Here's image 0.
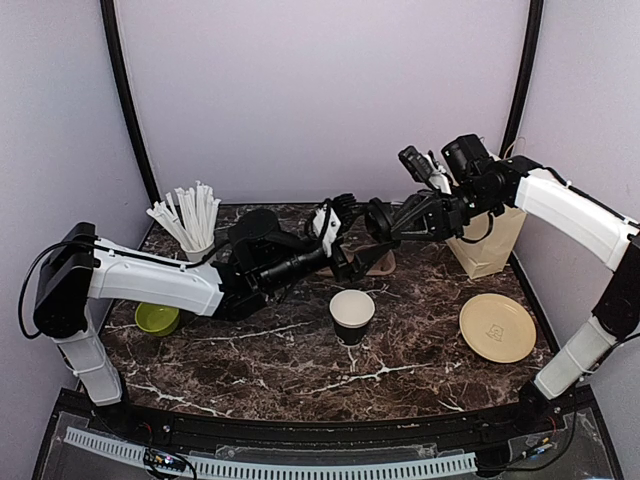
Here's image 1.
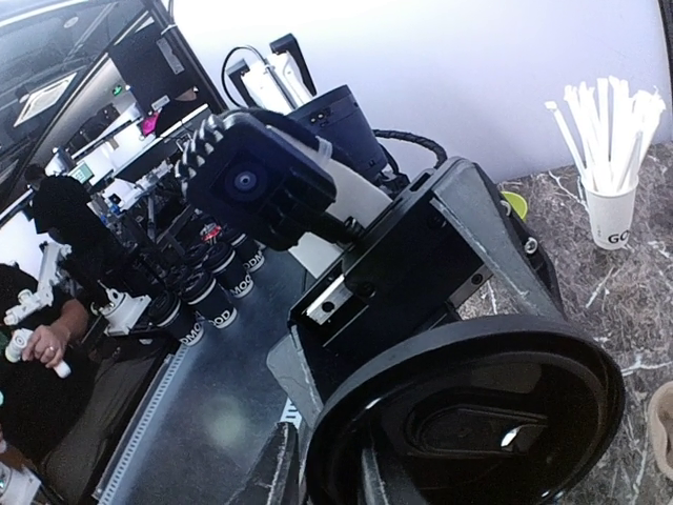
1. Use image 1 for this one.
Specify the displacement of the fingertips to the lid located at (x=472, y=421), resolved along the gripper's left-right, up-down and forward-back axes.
right by 4.2 cm, up by 0.5 cm, back by 0.1 cm
